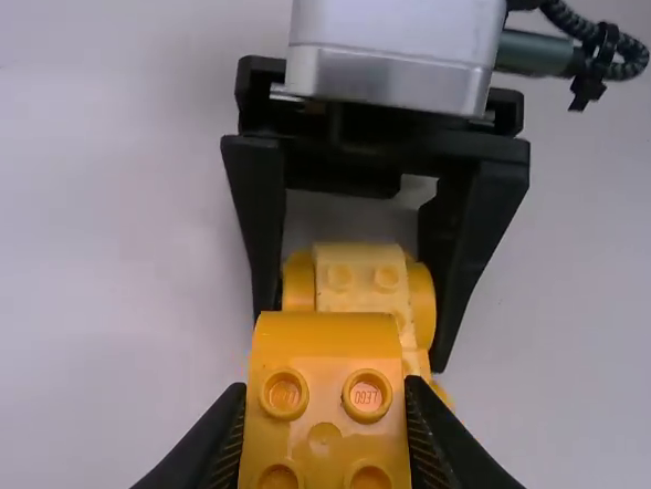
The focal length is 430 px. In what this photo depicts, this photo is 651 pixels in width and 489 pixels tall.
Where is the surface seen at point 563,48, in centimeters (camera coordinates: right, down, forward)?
(5.1, -4.2, 9.3)

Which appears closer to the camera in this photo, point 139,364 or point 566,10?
point 566,10

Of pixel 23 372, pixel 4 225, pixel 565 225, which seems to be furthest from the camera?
pixel 565 225

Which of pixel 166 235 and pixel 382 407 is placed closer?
pixel 382 407

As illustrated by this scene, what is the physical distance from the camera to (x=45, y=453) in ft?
0.487

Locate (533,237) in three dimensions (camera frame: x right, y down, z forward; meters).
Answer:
(0.102, -0.004, 0.212)

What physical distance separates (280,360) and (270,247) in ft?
0.205

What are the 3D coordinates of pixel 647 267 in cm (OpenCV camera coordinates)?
(15.7, 1.1, 20.9)

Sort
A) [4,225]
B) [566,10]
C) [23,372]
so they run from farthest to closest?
[4,225] > [23,372] > [566,10]

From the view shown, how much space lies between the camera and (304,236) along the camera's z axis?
0.201m

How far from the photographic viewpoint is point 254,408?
84 mm

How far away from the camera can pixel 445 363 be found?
0.548 ft

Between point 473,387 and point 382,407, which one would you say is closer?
point 382,407

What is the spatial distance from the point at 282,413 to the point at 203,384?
0.093m

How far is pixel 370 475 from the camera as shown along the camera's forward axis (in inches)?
3.15

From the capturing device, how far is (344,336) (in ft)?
0.310

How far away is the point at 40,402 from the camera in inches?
6.15

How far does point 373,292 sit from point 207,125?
141 millimetres

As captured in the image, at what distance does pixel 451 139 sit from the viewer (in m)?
0.141

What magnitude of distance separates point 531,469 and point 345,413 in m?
0.116

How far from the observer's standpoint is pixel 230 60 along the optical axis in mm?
259

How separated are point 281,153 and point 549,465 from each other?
0.151m

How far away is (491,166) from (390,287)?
2.04 inches
